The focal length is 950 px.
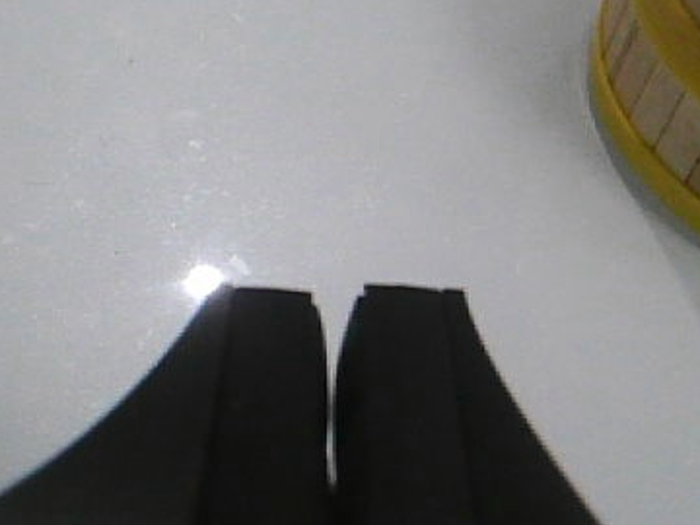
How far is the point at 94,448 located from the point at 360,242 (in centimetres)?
27.6

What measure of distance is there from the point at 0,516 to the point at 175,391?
0.071ft

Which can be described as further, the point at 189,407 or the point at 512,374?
the point at 512,374

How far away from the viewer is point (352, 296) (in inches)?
13.52

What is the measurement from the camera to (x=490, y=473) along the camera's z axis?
0.283 ft

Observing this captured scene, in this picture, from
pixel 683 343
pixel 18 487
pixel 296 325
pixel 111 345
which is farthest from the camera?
pixel 683 343

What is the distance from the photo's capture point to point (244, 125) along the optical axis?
0.38m

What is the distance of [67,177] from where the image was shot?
359mm

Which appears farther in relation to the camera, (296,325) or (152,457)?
(296,325)

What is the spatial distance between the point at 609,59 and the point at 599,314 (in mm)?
114

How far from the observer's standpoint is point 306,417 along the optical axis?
9.3 cm

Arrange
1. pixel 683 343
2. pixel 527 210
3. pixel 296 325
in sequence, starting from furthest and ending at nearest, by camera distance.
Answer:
pixel 527 210, pixel 683 343, pixel 296 325

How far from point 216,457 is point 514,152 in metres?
0.32

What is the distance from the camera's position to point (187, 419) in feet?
0.29

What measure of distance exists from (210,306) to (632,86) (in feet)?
0.99

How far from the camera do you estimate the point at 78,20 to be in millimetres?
405

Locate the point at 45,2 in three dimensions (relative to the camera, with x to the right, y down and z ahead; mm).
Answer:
(-134, -114, 409)

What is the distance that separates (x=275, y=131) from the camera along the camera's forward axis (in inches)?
15.03

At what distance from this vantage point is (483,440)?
0.297 ft

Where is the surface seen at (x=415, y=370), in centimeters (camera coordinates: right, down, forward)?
(0.7, 1.1, 10.1)

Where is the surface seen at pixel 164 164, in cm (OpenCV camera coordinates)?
(-7.2, -3.8, 36.7)

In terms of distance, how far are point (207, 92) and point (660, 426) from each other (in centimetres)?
21.3

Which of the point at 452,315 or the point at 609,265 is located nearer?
the point at 452,315
